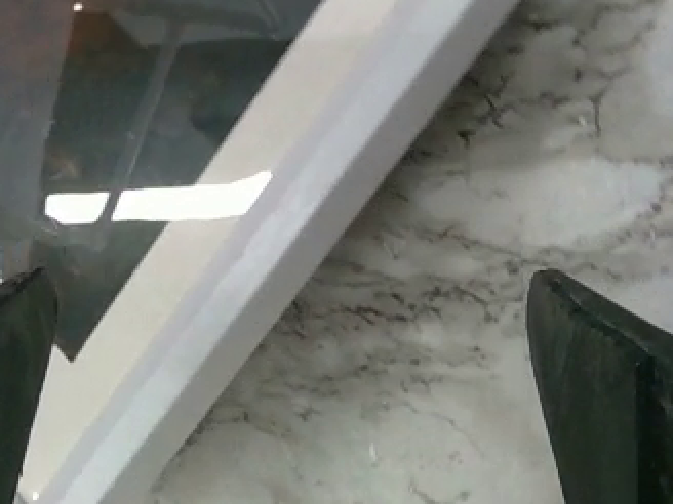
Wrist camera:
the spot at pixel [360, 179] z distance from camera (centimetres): 21.3
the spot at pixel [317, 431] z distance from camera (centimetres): 28.5
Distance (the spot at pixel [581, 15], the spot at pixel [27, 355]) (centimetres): 17.6
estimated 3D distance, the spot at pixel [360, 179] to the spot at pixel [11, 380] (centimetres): 10.9
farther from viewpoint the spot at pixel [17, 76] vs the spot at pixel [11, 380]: spot at pixel [17, 76]
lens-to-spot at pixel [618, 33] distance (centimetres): 22.4
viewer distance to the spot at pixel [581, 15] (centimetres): 22.9
